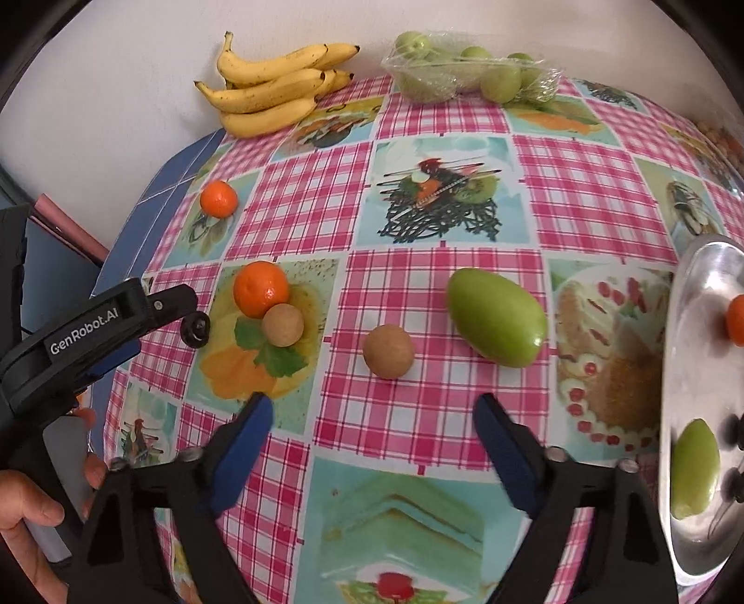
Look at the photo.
Placing cropped thumbnails of the green mango and the orange at (x=261, y=289) side by side in their original left-to-right order, which would be at the right end, the green mango or the orange at (x=261, y=289)?
a) the green mango
b) the orange
-> a
Suppose two copies of the green mango slid sideways at the same speed in opposite directions. Which way, left or right, is the one that exits the photo last going?
a) right
b) left
-> b
Suppose a coordinate system puts the round brown fruit at (x=388, y=352) at a lower x than the orange at (x=261, y=289). Toward which image side, left or right, does x increase?
a) right
b) left
-> b
